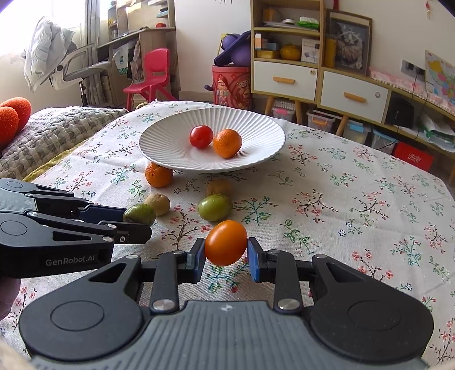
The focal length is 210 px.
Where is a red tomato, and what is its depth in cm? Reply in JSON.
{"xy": [201, 136], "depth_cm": 31.1}
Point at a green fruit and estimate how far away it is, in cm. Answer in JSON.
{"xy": [215, 207], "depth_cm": 20.7}
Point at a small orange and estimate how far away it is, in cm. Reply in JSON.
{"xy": [228, 140], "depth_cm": 27.9}
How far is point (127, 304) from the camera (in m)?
0.05
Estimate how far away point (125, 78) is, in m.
1.70
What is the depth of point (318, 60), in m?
0.92
